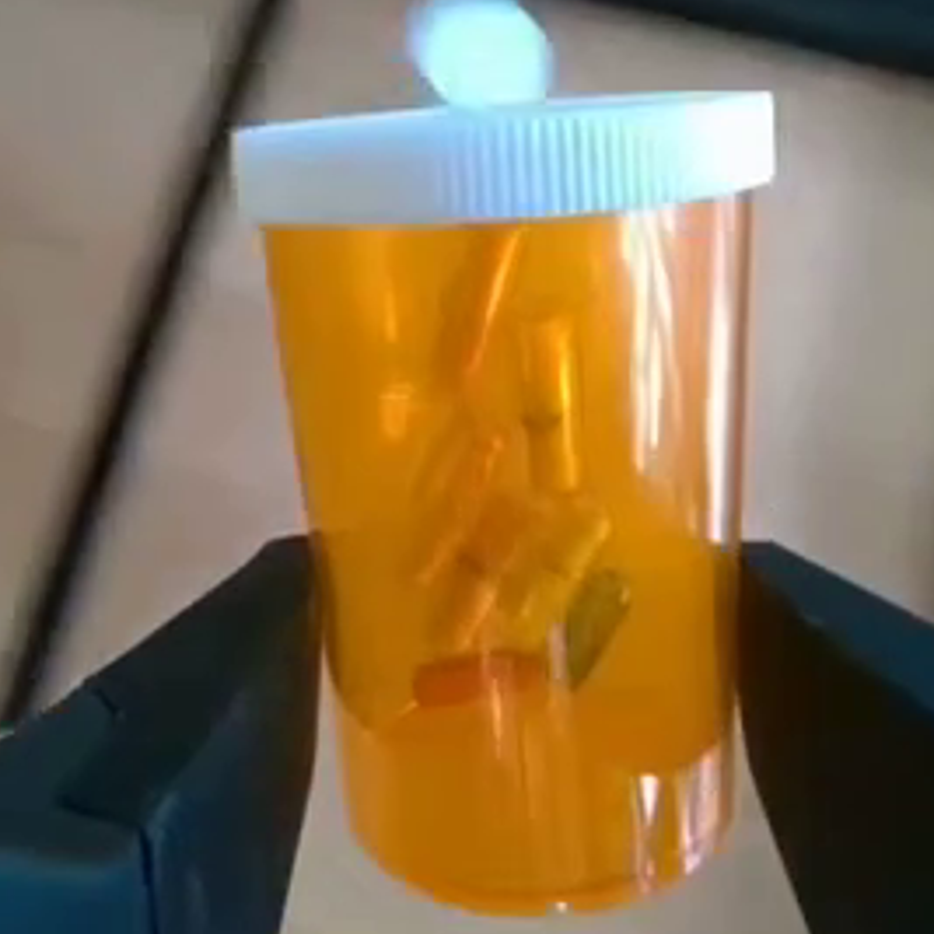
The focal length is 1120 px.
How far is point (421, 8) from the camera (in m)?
0.304
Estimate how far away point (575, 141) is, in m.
0.080
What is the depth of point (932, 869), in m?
0.073
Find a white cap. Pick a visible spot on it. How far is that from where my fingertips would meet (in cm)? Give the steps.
Where the fingertips would meet: pixel (536, 594), depth ≈ 10.9 cm
White cap: pixel (512, 162), depth ≈ 8.0 cm
Forward = object depth - fingertip depth = 8.0 - 10.9 = -2.9 cm
Right of the fingertips ≈ -0.4 cm
Down from the fingertips ≈ -3.6 cm
Total distance = sqrt(forward^2 + right^2 + down^2) = sqrt((-2.9)^2 + (-0.4)^2 + (-3.6)^2) = 4.6 cm
